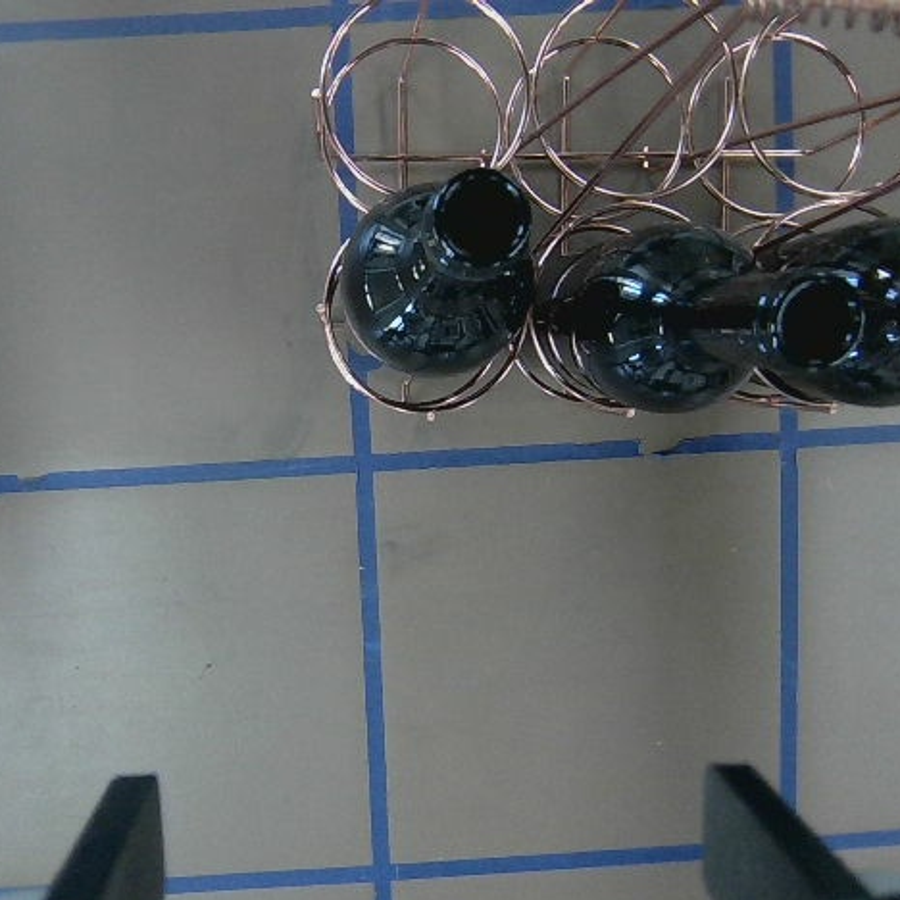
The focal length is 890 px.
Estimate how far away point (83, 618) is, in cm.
49.6
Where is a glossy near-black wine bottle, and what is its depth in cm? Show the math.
Pixel: (622, 297)
Endpoints: (642, 408), (646, 229)
Span in the image = √((646 - 642)² + (408 - 229)²) = 179 px
True span ≈ 6.6 cm
Distance from the camera = focal length · true span / span in the image = 890 · 6.6 / 179 = 32.8 cm
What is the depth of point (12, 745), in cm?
50.3
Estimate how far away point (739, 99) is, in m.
0.46
